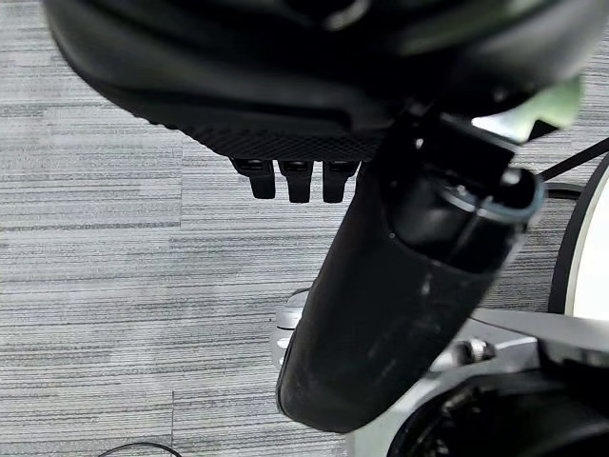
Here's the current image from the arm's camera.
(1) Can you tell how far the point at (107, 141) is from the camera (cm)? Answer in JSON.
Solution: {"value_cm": 66.7}
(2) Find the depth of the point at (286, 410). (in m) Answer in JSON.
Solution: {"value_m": 0.108}
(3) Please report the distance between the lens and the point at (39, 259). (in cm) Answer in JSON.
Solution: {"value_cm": 60.1}
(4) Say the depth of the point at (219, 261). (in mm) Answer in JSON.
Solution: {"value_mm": 631}
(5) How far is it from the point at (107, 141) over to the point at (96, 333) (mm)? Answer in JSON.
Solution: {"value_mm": 425}
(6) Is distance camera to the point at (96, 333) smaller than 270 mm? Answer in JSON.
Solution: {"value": false}
